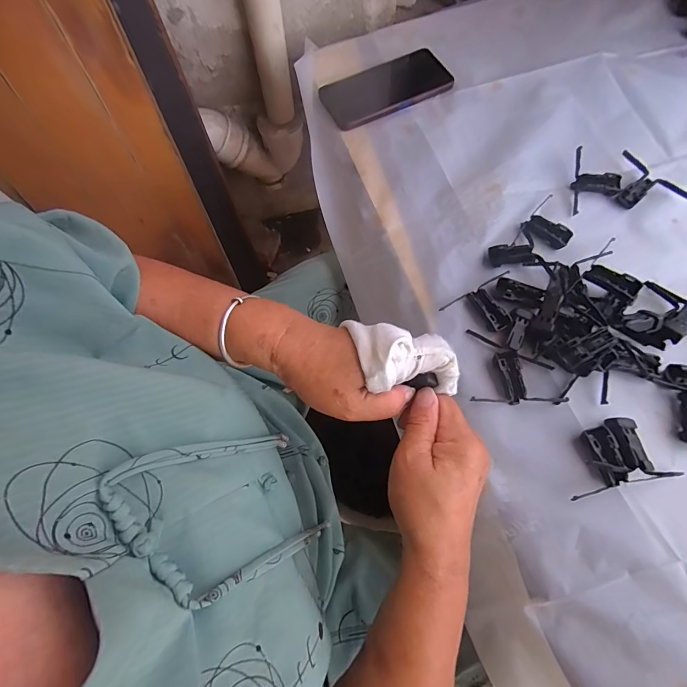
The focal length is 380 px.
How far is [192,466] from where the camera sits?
221 millimetres

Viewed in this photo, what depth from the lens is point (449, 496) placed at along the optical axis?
9.25 inches

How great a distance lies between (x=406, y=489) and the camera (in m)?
0.246

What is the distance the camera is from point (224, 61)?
595 millimetres

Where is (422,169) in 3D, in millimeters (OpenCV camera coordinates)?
(94, -208, 448)

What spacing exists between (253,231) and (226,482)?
78.0 cm

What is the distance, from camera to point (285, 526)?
266mm

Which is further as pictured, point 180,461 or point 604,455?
point 604,455

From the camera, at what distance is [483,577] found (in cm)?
30.8

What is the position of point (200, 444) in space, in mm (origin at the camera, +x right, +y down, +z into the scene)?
(-89, 63, 233)

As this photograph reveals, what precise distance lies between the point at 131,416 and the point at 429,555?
19.5 centimetres

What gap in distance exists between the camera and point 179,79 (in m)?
0.545

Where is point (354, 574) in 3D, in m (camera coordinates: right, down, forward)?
(0.012, 0.247, 0.401)

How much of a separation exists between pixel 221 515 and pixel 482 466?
0.547 feet

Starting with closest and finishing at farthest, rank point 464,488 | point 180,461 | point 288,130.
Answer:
point 180,461
point 464,488
point 288,130

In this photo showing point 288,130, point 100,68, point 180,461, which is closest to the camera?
point 180,461

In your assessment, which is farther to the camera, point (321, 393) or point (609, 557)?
point (609, 557)

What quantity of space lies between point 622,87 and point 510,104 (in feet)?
0.458

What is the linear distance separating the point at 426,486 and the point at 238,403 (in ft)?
0.466

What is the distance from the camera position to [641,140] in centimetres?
44.1

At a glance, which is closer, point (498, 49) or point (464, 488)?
point (464, 488)

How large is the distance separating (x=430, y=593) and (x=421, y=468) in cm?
7.3

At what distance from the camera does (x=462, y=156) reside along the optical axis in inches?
17.58
